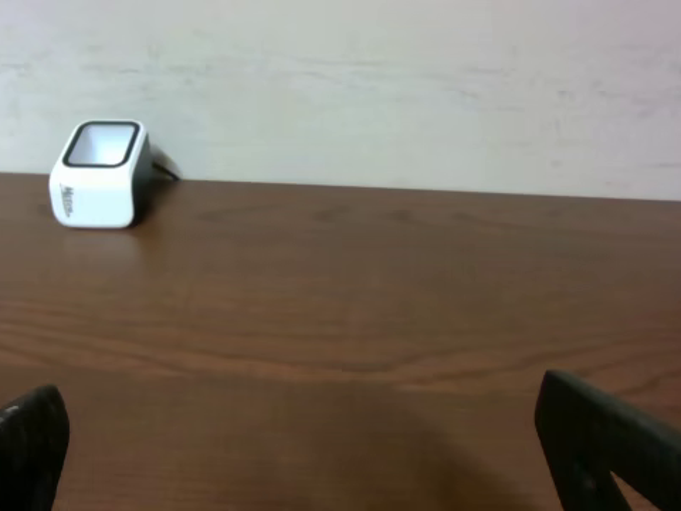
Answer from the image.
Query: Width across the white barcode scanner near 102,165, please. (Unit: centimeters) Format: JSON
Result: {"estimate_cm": 10.5}
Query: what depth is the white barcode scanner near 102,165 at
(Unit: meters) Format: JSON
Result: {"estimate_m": 0.484}
